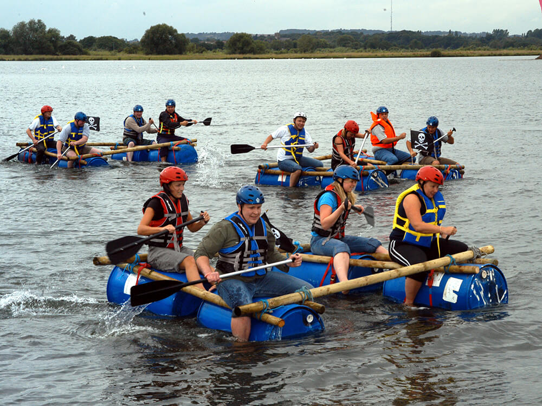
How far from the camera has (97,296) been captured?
9961 mm

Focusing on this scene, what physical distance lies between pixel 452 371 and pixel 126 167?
15.6m

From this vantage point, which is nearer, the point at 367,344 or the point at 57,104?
the point at 367,344

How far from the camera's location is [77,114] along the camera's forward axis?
1944 cm

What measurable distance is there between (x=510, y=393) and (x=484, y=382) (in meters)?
0.31

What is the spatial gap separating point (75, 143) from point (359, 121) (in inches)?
741

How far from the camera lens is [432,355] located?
25.7ft

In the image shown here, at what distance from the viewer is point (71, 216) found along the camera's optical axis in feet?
49.2

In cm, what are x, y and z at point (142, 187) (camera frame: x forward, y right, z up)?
(1822, -349, 42)

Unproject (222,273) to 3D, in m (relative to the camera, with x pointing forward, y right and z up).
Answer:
(7.99, -0.58, -0.84)

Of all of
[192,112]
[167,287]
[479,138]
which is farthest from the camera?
[192,112]

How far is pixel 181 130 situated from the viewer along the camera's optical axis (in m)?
34.0

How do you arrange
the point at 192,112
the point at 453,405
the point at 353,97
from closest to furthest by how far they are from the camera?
the point at 453,405
the point at 192,112
the point at 353,97

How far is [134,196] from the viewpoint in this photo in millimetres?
17109

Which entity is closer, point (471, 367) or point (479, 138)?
point (471, 367)

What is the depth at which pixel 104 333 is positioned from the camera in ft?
28.2

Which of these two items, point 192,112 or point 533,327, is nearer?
point 533,327

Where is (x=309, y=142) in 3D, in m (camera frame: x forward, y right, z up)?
(16.95, 0.97, 1.53)

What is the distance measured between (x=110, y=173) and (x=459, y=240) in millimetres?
11473

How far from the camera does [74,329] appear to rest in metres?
8.75

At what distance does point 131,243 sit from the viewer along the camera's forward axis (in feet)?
27.6

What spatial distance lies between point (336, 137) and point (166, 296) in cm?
909

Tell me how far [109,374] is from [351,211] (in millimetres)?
8571
